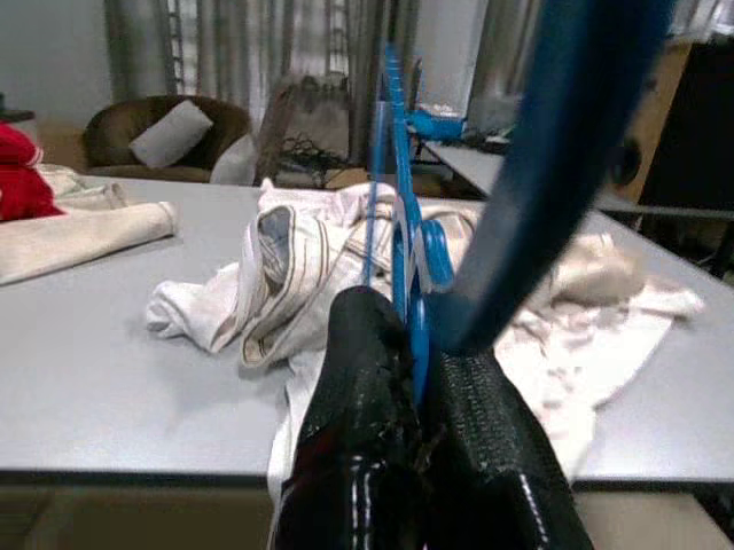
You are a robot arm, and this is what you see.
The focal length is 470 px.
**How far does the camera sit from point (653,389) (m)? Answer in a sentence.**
The z-distance from the camera to point (653,389) is 0.389 m.

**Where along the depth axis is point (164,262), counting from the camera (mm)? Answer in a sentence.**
Point (164,262) has a depth from the camera of 505 mm.

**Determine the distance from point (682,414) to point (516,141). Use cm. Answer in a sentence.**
A string stretched from point (682,414) to point (516,141) would measure 41.2 cm.

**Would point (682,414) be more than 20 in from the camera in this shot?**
no

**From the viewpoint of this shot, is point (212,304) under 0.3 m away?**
no

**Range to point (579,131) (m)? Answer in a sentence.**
The distance from the camera to point (579,131) is 0.049 m.

